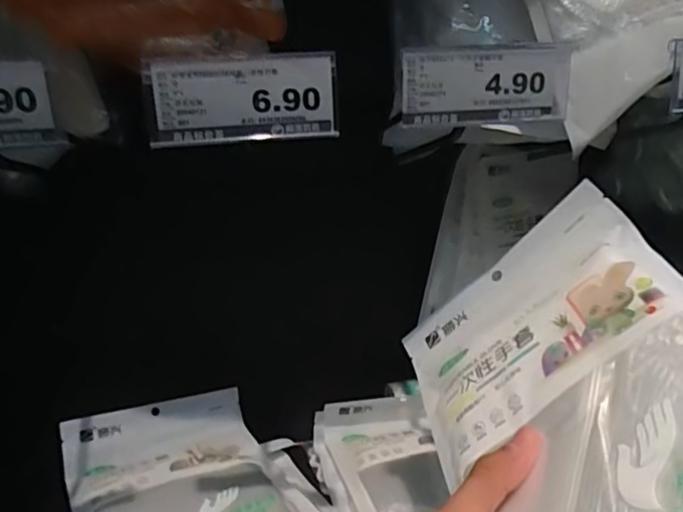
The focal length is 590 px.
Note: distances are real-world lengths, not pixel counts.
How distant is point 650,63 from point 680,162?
190 mm

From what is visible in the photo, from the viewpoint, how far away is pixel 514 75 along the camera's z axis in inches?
13.24

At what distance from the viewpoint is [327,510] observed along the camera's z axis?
485 millimetres

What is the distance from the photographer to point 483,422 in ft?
1.049

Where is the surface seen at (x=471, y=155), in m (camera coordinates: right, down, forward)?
(0.135, -0.105, 0.610)

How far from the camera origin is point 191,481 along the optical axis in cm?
47.3

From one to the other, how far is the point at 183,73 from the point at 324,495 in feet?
1.226

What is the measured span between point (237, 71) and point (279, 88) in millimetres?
23

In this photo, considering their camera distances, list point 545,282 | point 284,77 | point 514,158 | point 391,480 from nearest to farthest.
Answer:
point 284,77, point 545,282, point 391,480, point 514,158

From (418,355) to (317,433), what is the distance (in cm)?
22.6

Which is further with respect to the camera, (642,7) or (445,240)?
(445,240)

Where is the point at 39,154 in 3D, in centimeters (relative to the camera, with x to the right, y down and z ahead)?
(-24.7, -8.3, 48.2)

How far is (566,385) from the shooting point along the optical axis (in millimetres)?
294

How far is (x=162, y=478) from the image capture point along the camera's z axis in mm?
485

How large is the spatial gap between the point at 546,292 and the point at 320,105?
17.1 cm

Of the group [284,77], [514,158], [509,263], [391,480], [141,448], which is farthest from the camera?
[514,158]

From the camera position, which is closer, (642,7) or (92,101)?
(642,7)

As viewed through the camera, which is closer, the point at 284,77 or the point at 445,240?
the point at 284,77

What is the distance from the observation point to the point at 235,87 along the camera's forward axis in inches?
11.99

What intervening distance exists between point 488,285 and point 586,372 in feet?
0.380

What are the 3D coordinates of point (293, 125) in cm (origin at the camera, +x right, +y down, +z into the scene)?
(-2.6, -7.0, 31.7)

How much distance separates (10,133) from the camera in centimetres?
29.4

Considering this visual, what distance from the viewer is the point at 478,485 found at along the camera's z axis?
277 millimetres
